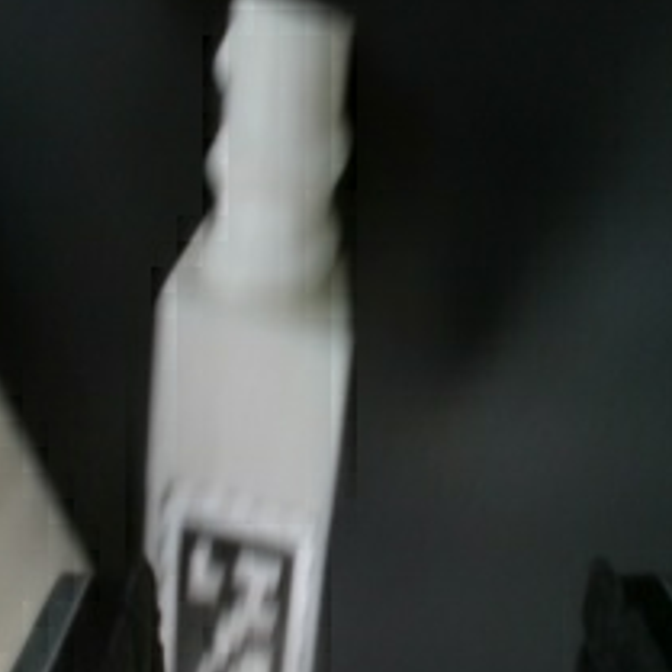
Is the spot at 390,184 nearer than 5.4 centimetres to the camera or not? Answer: no
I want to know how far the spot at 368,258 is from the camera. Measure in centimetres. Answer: Around 11.2 centimetres.
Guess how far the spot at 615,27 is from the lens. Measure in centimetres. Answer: Maybe 10.5 centimetres.
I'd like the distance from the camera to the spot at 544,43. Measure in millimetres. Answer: It's roughly 106 millimetres from the lens.
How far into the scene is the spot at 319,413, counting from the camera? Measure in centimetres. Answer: Roughly 8.3 centimetres from the viewpoint.
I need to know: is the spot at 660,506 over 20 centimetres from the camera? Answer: no
